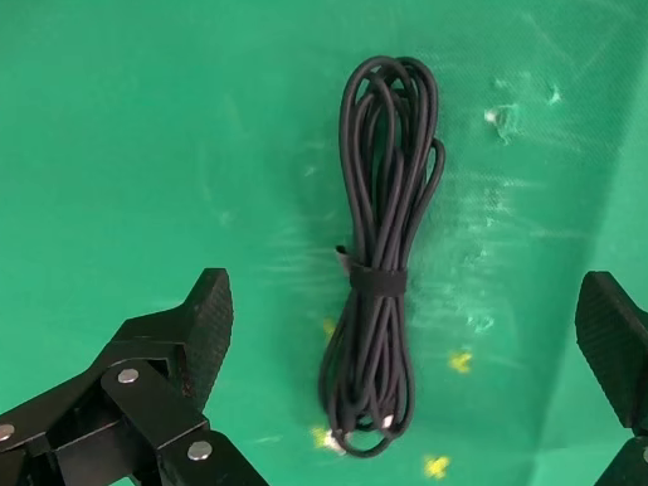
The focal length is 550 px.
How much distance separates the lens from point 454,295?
0.29m

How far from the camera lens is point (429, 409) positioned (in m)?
0.31

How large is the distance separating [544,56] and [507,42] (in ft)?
0.06

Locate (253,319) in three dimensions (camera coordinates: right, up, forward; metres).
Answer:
(-0.039, -0.043, 0.313)

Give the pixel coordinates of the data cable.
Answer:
(381, 259)

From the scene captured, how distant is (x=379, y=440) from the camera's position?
1.019 feet

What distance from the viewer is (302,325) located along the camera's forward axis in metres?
0.31

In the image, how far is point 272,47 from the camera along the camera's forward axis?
274mm

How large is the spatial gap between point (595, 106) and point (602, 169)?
30 mm

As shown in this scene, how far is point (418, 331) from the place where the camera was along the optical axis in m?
0.30

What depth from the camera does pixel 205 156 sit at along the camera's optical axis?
0.970 ft

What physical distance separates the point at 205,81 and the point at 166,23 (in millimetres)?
32

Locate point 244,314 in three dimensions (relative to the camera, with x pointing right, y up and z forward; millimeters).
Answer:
(-44, -40, 313)

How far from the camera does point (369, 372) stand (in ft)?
0.92

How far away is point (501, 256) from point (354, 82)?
0.376 feet
